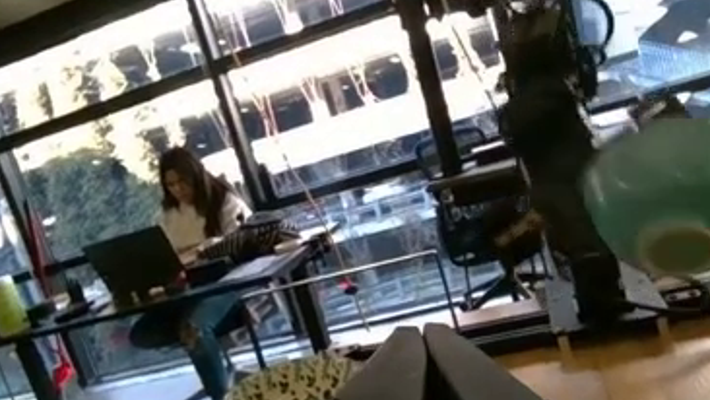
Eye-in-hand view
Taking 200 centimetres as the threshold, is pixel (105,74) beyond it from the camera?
yes
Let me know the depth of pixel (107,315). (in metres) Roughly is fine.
It's roughly 2.12 metres from the lens.
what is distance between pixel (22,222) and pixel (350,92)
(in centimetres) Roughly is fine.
Approximately 205 centimetres.
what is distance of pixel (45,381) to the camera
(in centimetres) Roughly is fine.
274 centimetres from the camera.
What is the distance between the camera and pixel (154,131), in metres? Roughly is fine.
Roughly 3.46 metres.
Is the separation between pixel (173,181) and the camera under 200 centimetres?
no
